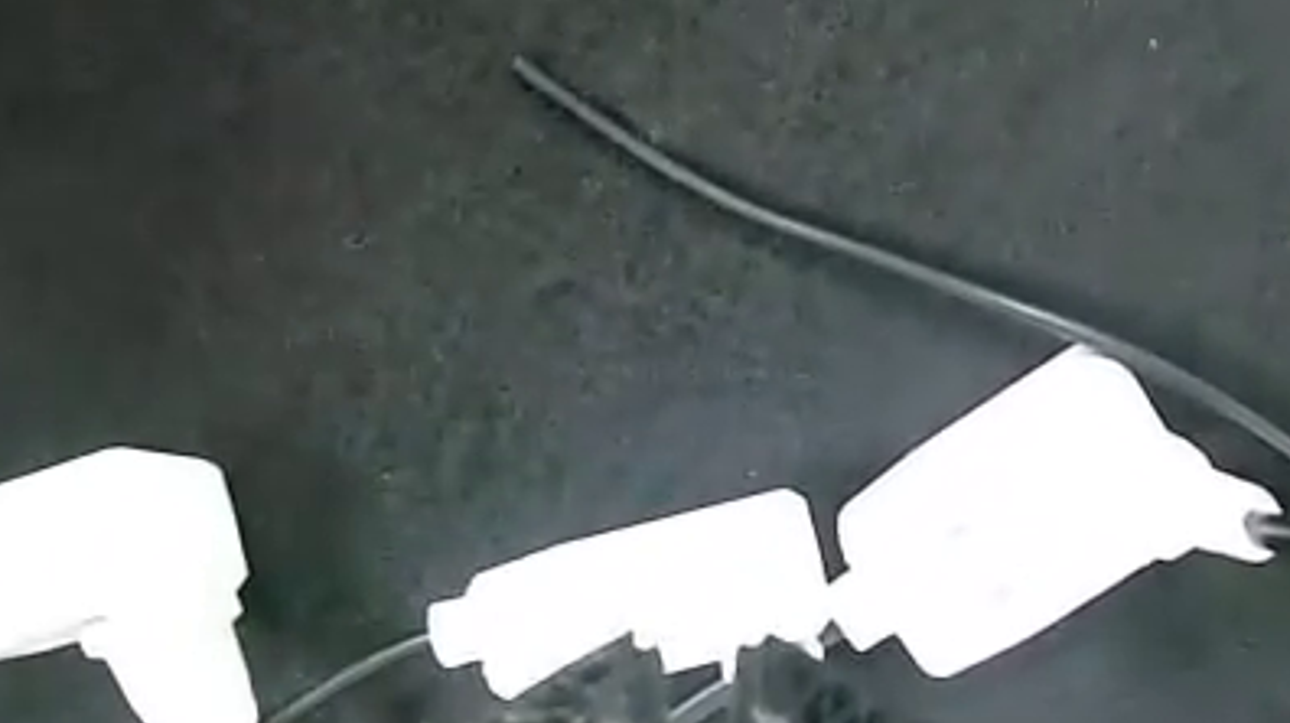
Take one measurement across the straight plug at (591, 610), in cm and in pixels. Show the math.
True span ≈ 5.7 cm
Endpoints: (432, 645), (817, 561)
Span in pixels = √((817 - 432)² + (645 - 561)²) = 394 px
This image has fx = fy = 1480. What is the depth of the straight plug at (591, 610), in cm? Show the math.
Depth = focal length · true span / span in pixels = 1480 · 5.7 / 394 = 21.4 cm
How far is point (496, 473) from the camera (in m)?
0.226
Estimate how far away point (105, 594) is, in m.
0.198
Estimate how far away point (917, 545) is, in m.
0.217
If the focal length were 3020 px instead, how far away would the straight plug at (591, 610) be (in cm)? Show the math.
Depth = focal length · true span / span in pixels = 3020 · 5.7 / 394 = 43.7 cm
